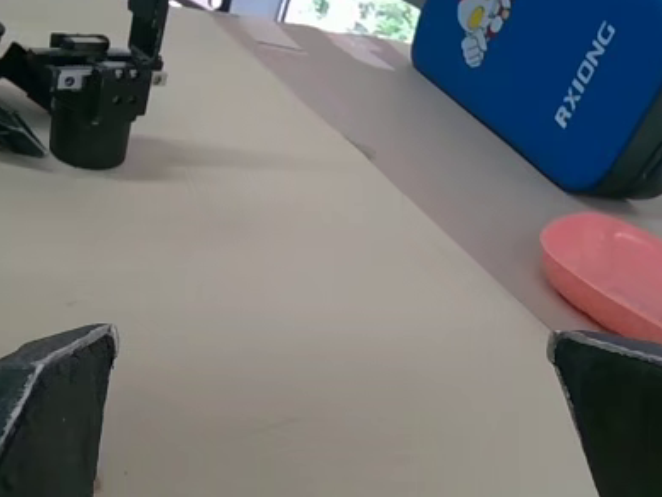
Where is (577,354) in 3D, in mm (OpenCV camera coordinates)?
(36, 15, 98)

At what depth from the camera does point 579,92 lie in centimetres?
63.9

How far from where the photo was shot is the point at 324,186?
0.486m

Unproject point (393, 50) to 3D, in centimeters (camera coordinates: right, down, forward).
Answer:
(8.5, -26.8, 91.6)

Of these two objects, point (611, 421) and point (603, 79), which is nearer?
point (611, 421)

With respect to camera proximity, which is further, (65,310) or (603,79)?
(603,79)

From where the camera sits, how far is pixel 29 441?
68 millimetres

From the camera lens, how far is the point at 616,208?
647mm

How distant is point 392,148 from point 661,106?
23.2 centimetres

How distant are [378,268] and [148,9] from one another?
0.201 meters

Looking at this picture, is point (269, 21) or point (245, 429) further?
point (269, 21)

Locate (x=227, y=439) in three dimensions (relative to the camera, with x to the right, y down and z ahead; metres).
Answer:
(-0.041, 0.076, 0.259)

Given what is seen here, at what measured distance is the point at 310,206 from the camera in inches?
17.83

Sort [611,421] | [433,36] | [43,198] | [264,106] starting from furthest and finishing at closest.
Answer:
[433,36], [264,106], [43,198], [611,421]

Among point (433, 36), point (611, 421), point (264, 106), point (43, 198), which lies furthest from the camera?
point (433, 36)

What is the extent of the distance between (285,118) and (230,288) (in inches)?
10.52

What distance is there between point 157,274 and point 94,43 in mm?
147

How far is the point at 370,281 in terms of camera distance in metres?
0.396

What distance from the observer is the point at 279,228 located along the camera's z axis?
1.360 ft

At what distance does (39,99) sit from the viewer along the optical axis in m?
0.423

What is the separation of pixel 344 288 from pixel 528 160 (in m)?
0.380

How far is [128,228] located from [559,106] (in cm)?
46.1

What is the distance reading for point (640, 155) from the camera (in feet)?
2.032
